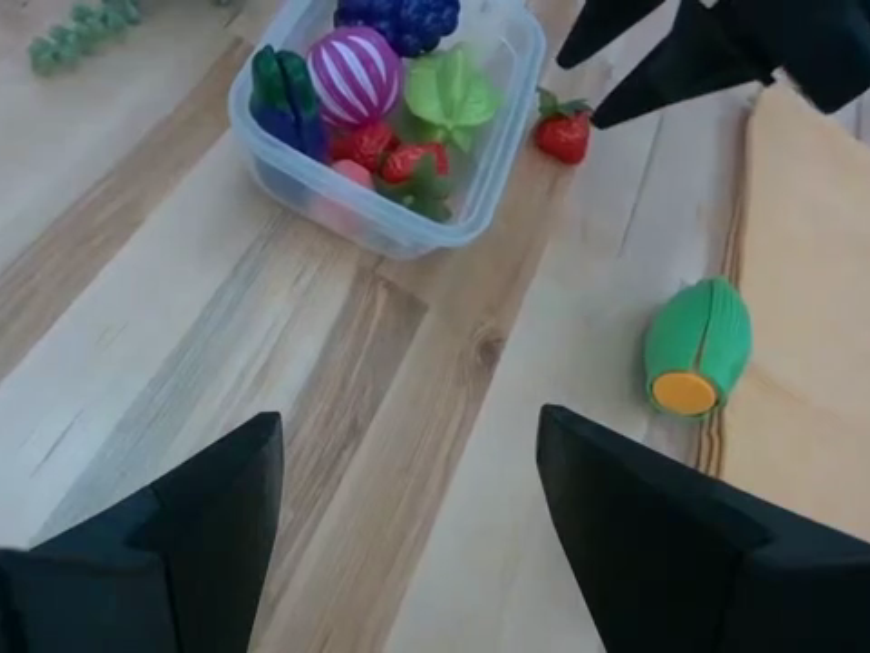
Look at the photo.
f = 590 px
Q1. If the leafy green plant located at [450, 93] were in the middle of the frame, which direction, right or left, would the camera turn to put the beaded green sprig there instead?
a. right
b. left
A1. b

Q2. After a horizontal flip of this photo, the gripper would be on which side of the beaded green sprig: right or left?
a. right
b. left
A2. b

